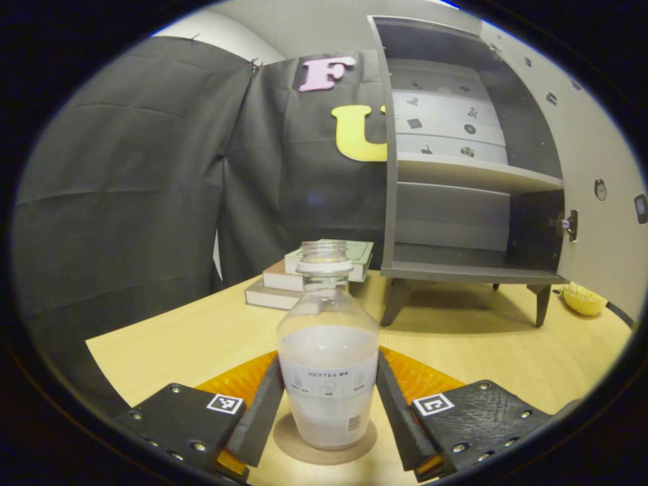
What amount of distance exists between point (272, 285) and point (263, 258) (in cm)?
26.2

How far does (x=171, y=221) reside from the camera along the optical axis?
15.60 inches

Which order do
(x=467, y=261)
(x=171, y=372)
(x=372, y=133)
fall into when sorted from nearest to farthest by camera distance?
(x=171, y=372) < (x=467, y=261) < (x=372, y=133)

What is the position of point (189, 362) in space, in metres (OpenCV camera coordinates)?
(-0.112, 0.110, 0.125)

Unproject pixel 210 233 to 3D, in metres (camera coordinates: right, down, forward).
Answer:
(-0.278, -0.028, 0.479)

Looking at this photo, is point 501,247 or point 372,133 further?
point 372,133

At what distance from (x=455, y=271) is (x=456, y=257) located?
0.060m

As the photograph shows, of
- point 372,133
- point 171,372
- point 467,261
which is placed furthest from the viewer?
point 372,133

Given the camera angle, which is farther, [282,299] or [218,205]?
[218,205]

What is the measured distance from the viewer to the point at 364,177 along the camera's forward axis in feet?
1.297

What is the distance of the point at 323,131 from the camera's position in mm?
413

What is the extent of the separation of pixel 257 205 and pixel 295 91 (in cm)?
36.1

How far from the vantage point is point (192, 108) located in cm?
36.7

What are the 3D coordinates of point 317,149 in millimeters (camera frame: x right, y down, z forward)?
(-15, -226, 420)

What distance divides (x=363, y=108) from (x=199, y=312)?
51.5 centimetres

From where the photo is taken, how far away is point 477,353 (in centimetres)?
13.4

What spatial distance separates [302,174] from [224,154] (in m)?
0.231

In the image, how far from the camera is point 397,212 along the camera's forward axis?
11.36 inches

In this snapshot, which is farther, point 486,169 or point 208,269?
point 208,269

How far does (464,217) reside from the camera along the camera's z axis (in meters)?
0.256

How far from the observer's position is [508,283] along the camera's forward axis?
136 millimetres

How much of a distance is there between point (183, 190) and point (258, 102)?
0.331m

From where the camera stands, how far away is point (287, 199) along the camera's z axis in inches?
17.86
